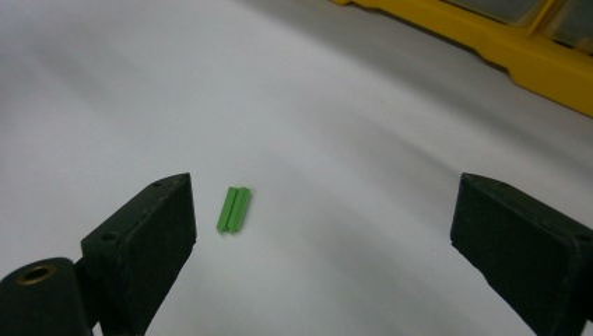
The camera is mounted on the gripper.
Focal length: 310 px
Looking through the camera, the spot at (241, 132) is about 19.5 centimeters away.
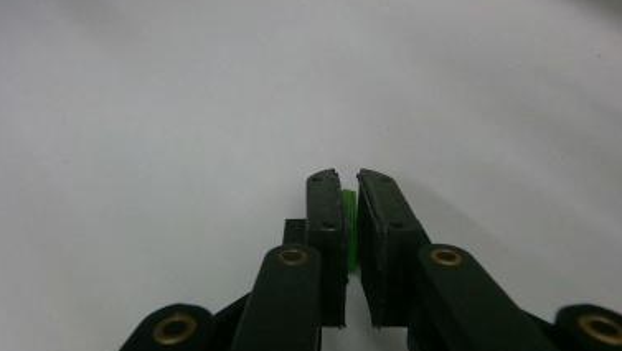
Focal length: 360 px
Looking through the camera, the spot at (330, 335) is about 10.1 centimeters away.
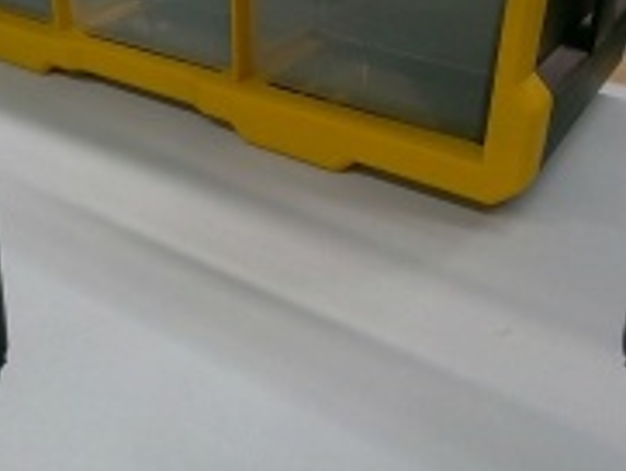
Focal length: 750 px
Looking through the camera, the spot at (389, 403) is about 21.5 centimeters away.
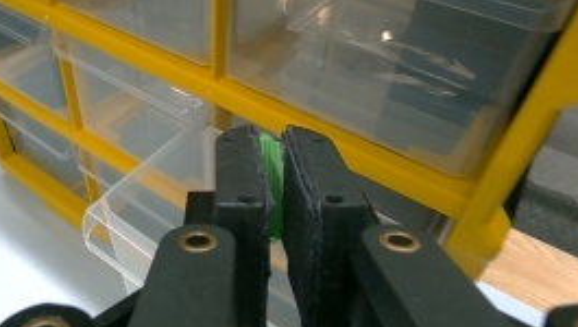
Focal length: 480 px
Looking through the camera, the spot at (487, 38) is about 15.3 centimeters away.
